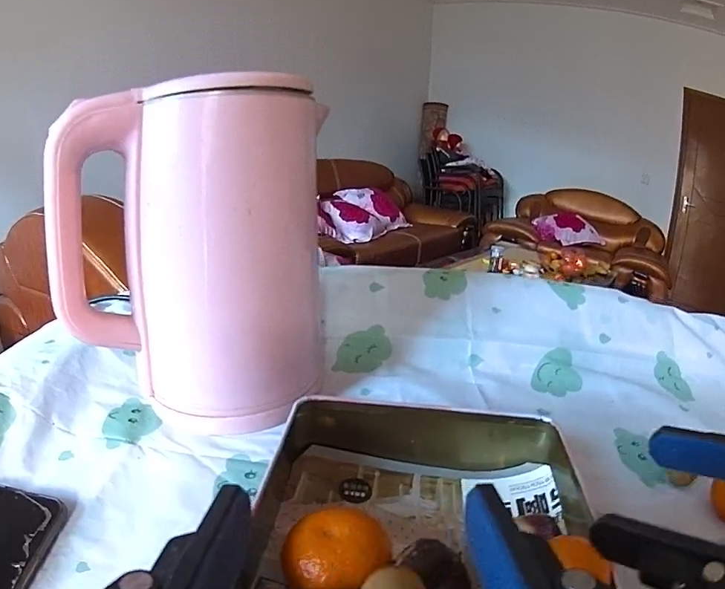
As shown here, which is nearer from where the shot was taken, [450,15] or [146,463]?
[146,463]

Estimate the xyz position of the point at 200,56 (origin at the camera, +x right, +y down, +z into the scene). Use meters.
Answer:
(-0.950, -1.489, 2.367)

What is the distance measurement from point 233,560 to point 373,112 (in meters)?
4.127

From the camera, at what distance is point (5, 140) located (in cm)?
156.7

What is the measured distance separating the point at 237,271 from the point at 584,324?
0.334m

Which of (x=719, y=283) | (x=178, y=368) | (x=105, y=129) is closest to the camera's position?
(x=105, y=129)

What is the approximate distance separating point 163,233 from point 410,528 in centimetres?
21.6

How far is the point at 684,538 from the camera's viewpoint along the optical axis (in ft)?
0.309

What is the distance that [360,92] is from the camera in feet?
11.951

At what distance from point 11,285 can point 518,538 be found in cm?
193.6

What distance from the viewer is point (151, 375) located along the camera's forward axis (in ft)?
0.933

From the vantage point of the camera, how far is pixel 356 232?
2694mm

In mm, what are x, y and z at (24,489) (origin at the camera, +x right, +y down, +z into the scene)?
(-208, 108, 201)

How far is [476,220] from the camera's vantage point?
370.3cm

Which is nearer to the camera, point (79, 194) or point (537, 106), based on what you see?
point (79, 194)

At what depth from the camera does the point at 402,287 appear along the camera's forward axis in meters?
0.431

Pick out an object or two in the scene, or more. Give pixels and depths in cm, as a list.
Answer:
- tin tray (421, 415): 24.1 cm

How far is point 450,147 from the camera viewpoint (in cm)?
418.3
